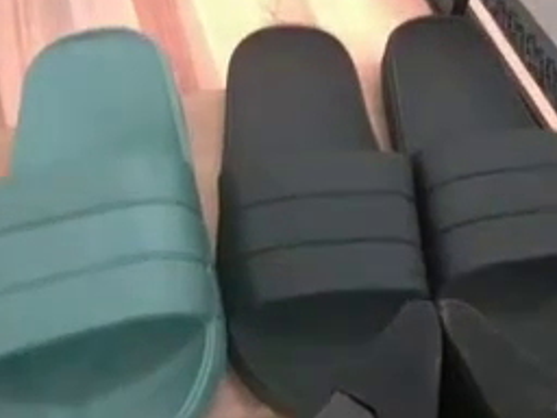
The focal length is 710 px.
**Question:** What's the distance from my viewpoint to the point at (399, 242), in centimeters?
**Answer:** The depth is 31.3 cm.

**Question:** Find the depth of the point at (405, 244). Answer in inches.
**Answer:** Roughly 12.4 in from the viewpoint.

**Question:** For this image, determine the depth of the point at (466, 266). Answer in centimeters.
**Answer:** Roughly 31.5 cm from the viewpoint.

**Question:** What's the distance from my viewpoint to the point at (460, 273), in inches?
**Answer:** Estimated at 12.4 in.

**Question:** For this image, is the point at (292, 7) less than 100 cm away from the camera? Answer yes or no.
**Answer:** yes

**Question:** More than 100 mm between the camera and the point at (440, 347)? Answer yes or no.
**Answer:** no

